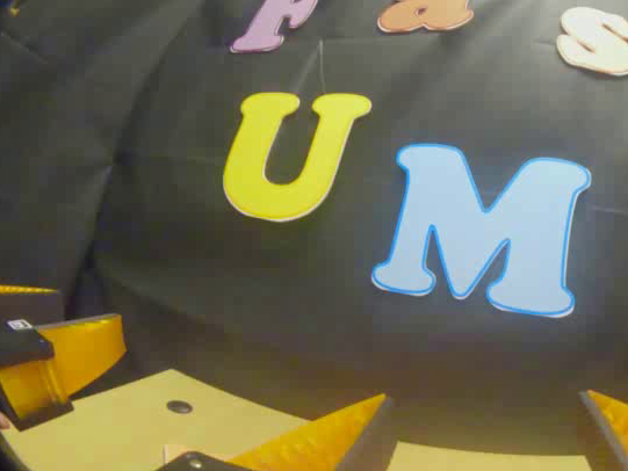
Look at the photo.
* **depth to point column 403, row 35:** 57.8 cm
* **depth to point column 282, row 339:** 67.1 cm
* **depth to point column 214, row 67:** 75.7 cm
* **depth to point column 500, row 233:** 49.9 cm
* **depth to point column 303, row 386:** 66.3 cm
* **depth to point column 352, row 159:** 60.6 cm
